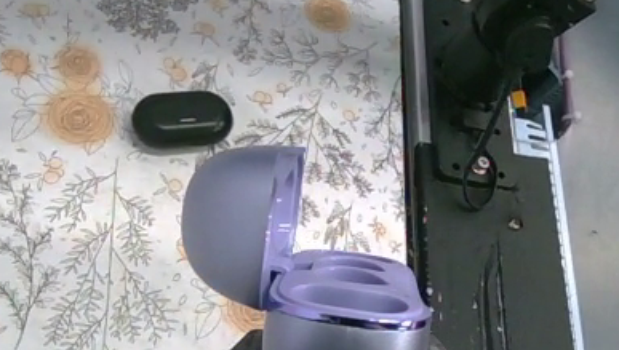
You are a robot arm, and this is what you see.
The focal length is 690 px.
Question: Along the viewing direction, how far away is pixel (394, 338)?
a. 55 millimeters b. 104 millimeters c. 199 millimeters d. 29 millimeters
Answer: b

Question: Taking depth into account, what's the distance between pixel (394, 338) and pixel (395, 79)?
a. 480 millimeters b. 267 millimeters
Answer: a

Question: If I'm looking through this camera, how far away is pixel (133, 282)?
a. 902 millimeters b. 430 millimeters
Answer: b

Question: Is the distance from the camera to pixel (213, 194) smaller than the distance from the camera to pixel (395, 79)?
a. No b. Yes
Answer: b

